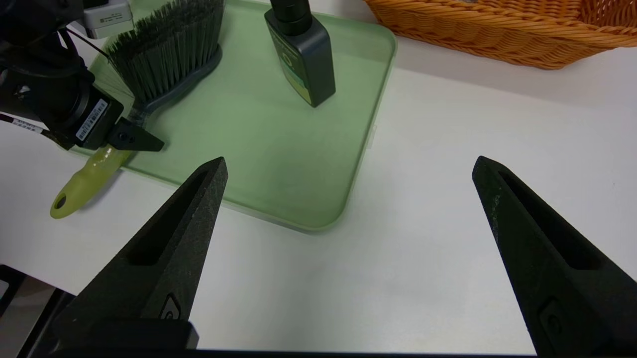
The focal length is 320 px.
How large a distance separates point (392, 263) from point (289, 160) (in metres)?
0.156

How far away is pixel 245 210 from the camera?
0.347 m

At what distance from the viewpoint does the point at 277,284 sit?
32.5 centimetres

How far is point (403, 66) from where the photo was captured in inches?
15.39

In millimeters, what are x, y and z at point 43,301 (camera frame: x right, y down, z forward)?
(-383, 165, 440)

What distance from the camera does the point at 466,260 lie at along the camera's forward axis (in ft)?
1.030

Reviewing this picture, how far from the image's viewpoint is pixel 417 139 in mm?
359

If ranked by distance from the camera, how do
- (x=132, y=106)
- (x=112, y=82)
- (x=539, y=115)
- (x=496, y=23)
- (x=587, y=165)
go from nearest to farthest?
(x=496, y=23), (x=587, y=165), (x=539, y=115), (x=132, y=106), (x=112, y=82)

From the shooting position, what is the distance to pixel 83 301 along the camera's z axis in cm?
6.1

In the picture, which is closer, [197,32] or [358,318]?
[358,318]

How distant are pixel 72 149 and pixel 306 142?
0.292 m

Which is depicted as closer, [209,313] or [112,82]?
[209,313]

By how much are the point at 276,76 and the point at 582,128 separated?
1.147 ft

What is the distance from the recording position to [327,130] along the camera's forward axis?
372 mm

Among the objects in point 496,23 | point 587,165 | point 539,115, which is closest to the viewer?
point 496,23

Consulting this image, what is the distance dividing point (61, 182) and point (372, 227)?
14.74 inches

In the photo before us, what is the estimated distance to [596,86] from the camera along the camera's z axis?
358mm

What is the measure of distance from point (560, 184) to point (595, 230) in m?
0.052

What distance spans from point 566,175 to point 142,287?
0.394m

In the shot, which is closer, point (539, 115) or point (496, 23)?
point (496, 23)

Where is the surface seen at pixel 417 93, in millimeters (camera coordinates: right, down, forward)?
(112, -102, 377)

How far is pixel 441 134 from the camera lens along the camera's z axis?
1.176 ft

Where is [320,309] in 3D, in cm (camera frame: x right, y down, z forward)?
(0.0, 12.5, 31.3)
